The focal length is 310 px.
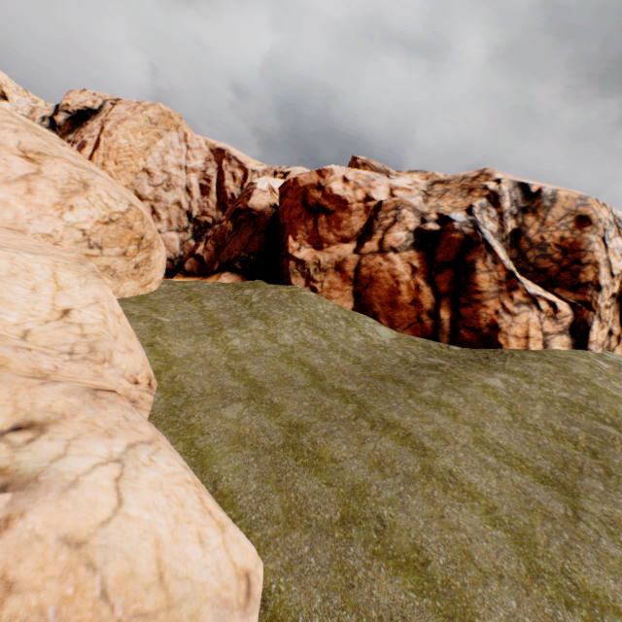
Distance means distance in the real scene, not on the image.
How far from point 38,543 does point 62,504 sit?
0.54 metres

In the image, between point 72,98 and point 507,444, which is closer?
point 507,444

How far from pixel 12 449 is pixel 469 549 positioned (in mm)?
9392

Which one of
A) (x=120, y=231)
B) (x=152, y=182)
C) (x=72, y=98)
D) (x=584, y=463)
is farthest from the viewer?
(x=72, y=98)

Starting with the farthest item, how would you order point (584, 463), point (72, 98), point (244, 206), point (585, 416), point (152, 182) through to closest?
point (72, 98), point (152, 182), point (244, 206), point (585, 416), point (584, 463)

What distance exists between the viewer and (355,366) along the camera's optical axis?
1672 centimetres

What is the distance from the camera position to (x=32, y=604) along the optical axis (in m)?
3.70

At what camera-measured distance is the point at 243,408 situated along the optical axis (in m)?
11.7

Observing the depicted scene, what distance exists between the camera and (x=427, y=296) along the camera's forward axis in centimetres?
2236

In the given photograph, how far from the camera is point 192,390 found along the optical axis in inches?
488

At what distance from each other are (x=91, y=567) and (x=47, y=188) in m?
20.7

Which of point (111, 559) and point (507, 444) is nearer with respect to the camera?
point (111, 559)

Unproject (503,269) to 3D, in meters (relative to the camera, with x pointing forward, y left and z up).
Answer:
(20.88, -12.95, 2.77)

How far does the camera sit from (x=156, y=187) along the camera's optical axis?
50.8 metres

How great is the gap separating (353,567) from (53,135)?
109 ft

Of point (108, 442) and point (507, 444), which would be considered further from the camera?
point (507, 444)

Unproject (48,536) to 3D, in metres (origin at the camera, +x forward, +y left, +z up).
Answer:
(4.23, 3.58, -3.07)

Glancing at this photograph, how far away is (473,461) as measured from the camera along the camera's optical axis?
1027 centimetres

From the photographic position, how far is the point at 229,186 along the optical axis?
153 ft

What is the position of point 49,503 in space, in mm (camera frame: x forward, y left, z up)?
(4496, 3787, -2789)

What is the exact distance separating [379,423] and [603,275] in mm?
21175

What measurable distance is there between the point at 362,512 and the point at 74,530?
610 cm

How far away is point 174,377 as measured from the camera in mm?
13078
